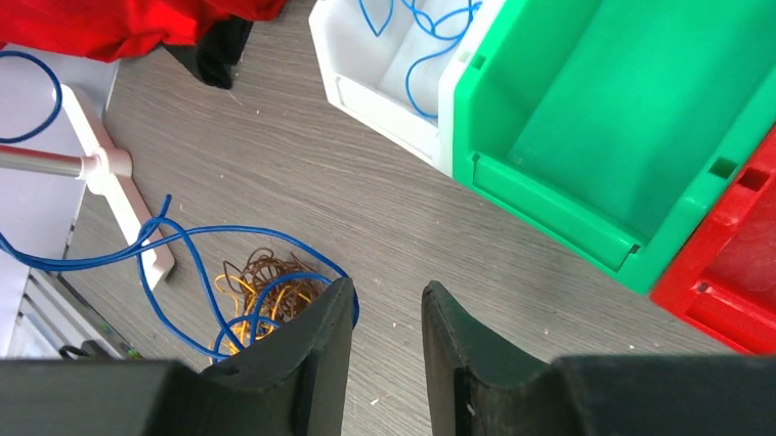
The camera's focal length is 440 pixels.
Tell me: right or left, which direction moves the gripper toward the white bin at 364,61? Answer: left
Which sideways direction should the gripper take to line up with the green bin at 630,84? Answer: right
